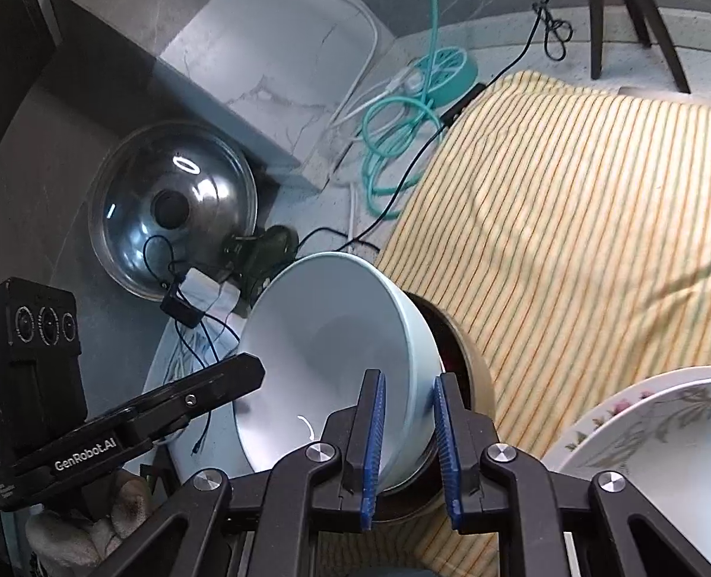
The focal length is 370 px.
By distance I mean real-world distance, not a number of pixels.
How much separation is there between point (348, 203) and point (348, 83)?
20.3cm

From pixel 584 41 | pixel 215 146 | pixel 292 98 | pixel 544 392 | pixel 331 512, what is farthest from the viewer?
pixel 215 146

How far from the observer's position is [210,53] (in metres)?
0.375

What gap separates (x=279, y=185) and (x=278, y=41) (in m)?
0.258

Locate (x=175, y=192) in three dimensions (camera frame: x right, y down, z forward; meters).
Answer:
(-0.281, -0.147, 0.504)

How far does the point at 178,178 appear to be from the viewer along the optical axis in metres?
0.537

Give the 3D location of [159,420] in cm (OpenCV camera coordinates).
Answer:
(-8.5, 5.4, 13.2)

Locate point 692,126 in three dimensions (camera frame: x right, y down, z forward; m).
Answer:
(0.240, -0.124, 0.160)

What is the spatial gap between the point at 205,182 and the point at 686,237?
62.0 centimetres

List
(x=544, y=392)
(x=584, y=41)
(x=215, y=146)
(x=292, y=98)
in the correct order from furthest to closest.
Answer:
(x=215, y=146), (x=292, y=98), (x=584, y=41), (x=544, y=392)

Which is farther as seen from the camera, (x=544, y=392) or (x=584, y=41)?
(x=584, y=41)

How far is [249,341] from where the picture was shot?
0.582 ft

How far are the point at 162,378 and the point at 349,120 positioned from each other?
583 mm

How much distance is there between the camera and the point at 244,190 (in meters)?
0.578

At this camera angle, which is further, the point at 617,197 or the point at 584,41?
the point at 584,41

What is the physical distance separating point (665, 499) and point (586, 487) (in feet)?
0.395

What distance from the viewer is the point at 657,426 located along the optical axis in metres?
0.113

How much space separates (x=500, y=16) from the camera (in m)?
0.350

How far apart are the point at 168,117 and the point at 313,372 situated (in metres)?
0.567

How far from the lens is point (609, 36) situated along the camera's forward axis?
0.262 m

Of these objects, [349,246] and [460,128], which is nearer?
[460,128]

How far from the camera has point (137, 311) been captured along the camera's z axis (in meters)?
0.651

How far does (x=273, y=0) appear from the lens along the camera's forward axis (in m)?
0.385
